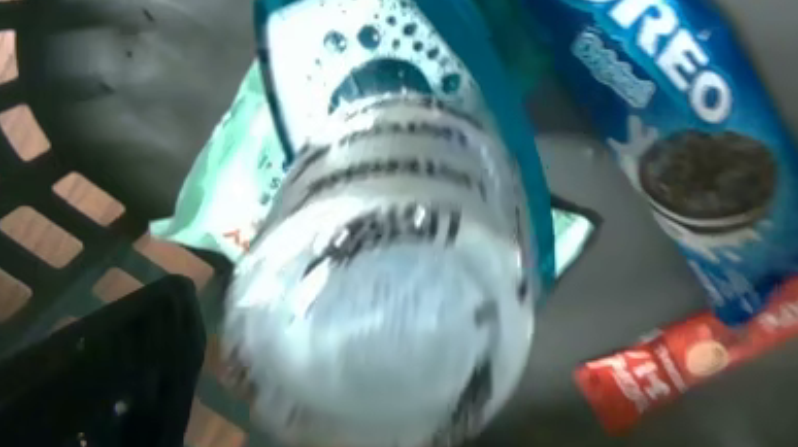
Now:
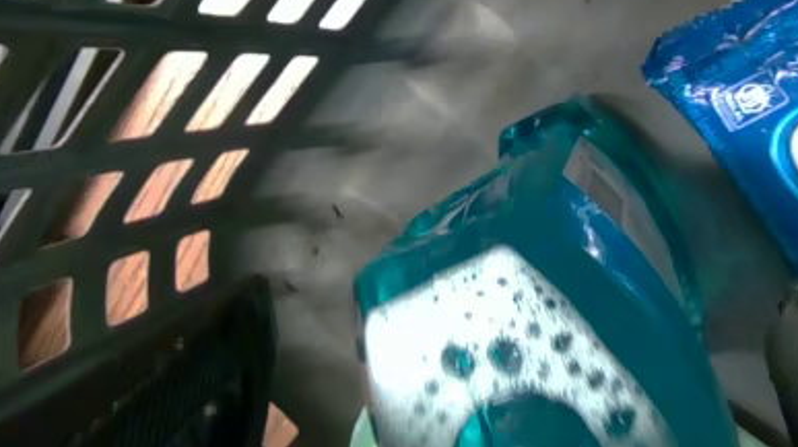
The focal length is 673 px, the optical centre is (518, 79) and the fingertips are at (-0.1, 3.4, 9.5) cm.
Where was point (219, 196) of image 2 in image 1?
out of view
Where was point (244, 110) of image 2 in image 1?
out of view
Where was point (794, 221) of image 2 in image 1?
[543, 6]
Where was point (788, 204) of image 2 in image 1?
out of view
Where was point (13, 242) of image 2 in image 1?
out of view
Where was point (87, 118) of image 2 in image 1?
out of view
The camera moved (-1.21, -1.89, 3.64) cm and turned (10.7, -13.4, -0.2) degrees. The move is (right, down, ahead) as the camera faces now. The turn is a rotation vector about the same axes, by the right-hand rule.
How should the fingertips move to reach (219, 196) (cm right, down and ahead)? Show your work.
In image 1: out of view, so can't triangulate
Depth: about 19.7 cm
Right of the camera = (x - centre x) * depth / focal length = (219 - 518) * 19.7 / 673 = -8.8 cm
Down from the camera = (y - centre y) * depth / focal length = (196 - 79) * 19.7 / 673 = 3.4 cm
From the fingertips = (right, down, depth) - fingertips = (-8.8, 3.4, 19.7) - (-0.1, 3.4, 9.5) = (-8.7, 0.0, 10.2) cm
Would closing now pinch that exact spot? no
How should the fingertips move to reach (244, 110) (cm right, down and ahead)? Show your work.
In image 1: out of view, so can't triangulate
Depth: about 17.6 cm
Right of the camera = (x - centre x) * depth / focal length = (244 - 518) * 17.6 / 673 = -7.2 cm
Down from the camera = (y - centre y) * depth / focal length = (110 - 79) * 17.6 / 673 = 0.8 cm
From the fingertips = (right, down, depth) - fingertips = (-7.2, 0.8, 17.6) - (-0.1, 3.4, 9.5) = (-7.1, -2.6, 8.1) cm
Would closing now pinch that exact spot? no
